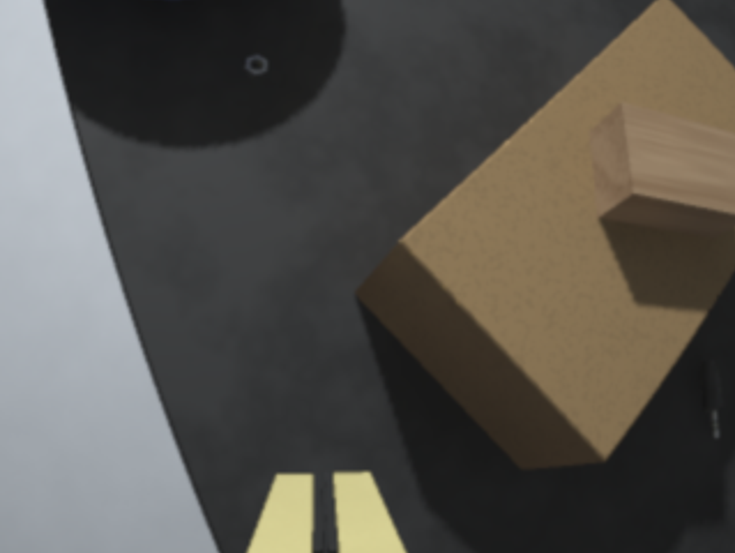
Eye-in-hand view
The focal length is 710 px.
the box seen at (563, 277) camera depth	0.255 meters.
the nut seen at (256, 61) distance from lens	0.323 meters.
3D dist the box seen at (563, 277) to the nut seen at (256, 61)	0.176 meters.
